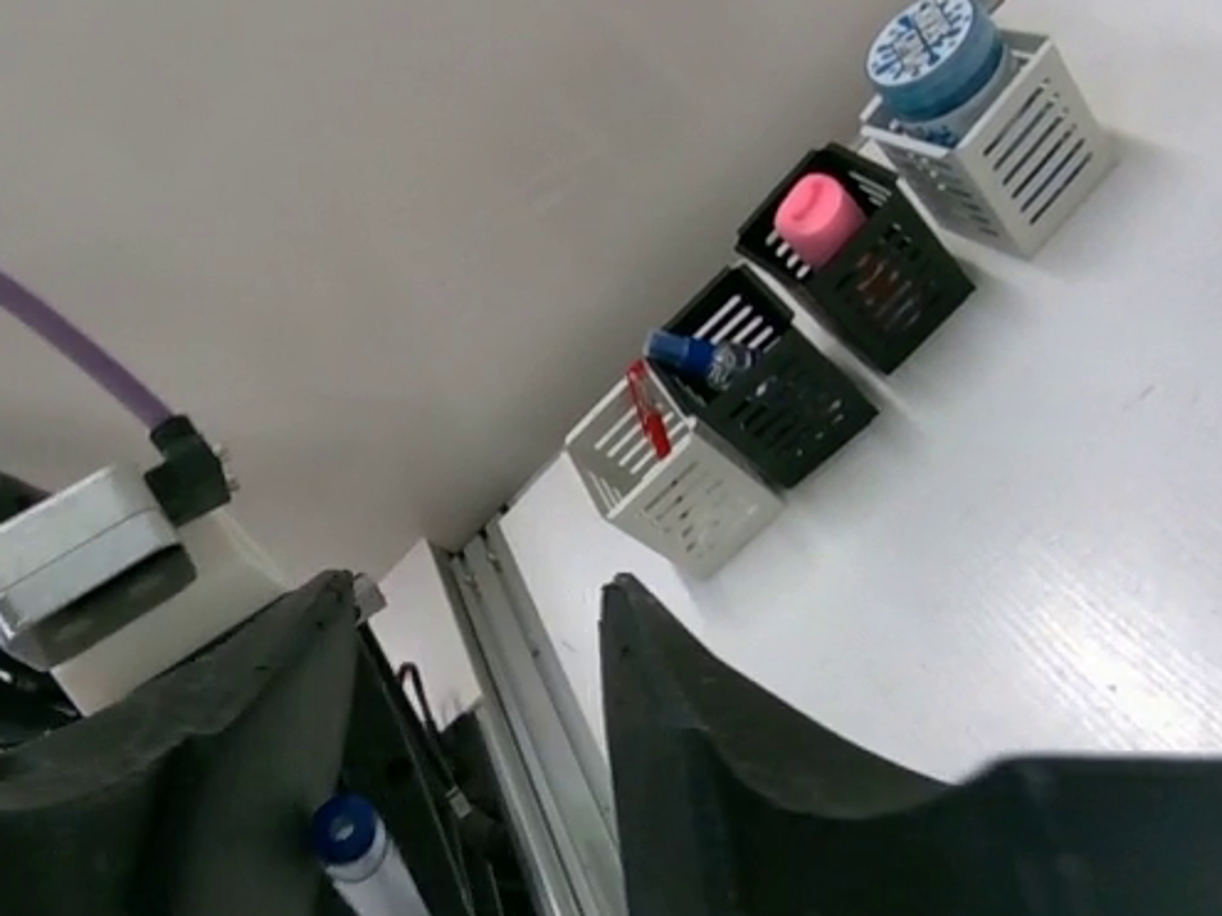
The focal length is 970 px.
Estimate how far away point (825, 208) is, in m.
0.534
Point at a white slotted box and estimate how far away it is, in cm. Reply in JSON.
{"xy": [1008, 141], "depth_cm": 52.1}
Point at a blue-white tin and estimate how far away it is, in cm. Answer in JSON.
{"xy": [931, 50], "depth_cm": 50.6}
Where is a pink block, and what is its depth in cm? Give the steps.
Position in the image: (818, 211)
Endpoints: (791, 187), (843, 246)
Span in the image = √((843 - 791)² + (246 - 187)²) = 79 px
True span ≈ 4.5 cm
Depth = focal length × true span / span in the image = 970 × 4.5 / 79 = 55.3 cm
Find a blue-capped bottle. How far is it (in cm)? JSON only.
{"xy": [685, 351], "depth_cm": 59.8}
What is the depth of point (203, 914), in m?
0.081
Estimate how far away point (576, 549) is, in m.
0.746
